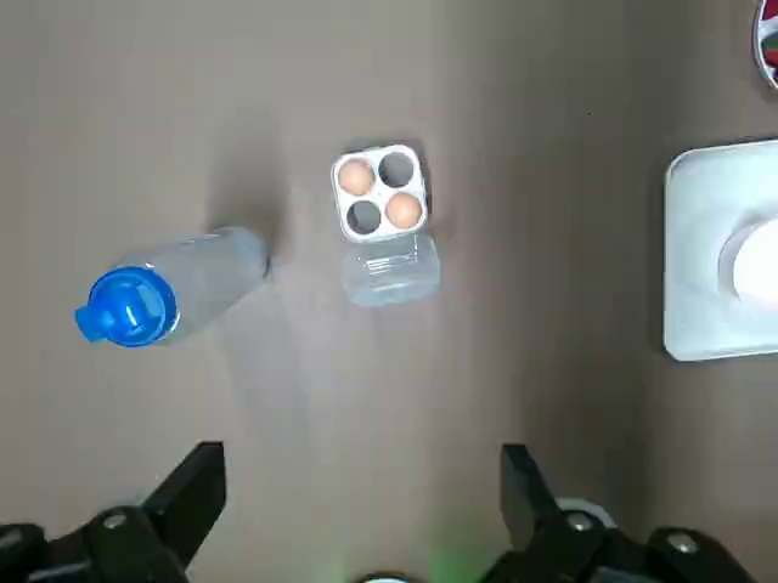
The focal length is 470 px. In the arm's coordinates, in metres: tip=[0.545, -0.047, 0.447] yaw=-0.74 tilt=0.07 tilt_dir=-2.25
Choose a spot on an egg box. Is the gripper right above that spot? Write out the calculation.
Egg box: pixel (379, 188)
Spot straight below the gripper: (388, 268)
Gap right in the image ~ -0.009 m
Gap up in the image ~ 0.097 m
Image right, in the arm's axes = (cos(yaw), sin(yaw)) = (cos(-0.74), sin(-0.74)) = (0.738, -0.674)
Image up, in the arm's axes = (-sin(yaw), cos(yaw)) = (0.674, 0.738)
Move = gap right * image right + gap up * image up = -0.009 * (0.738, -0.674) + 0.097 * (0.674, 0.738) = (0.059, 0.078) m
Goal = tip + move = (0.545, -0.047) + (0.059, 0.078) = (0.604, 0.031) m
Distance to move = sqrt(0.059**2 + 0.078**2) = 0.098 m
Lined up (within 0.02 m)? 0.098 >= 0.02, so no
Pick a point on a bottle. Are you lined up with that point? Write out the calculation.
Bottle: pixel (161, 294)
Spot straight below the gripper: (388, 268)
Gap right in the image ~ -0.171 m
Gap up in the image ~ 0.013 m (measured parallel to the ground, though from here the point appears below the landing spot)
Image right, in the arm's axes = (cos(yaw), sin(yaw)) = (cos(-0.74), sin(-0.74)) = (0.738, -0.674)
Image up, in the arm's axes = (-sin(yaw), cos(yaw)) = (0.674, 0.738)
Move = gap right * image right + gap up * image up = -0.171 * (0.738, -0.674) + 0.013 * (0.674, 0.738) = (-0.117, 0.125) m
Goal = tip + move = (0.545, -0.047) + (-0.117, 0.125) = (0.428, 0.078) m
Distance to move = sqrt((-0.117)**2 + 0.125**2) = 0.171 m
Lined up (within 0.02 m)? 0.171 >= 0.02, so no
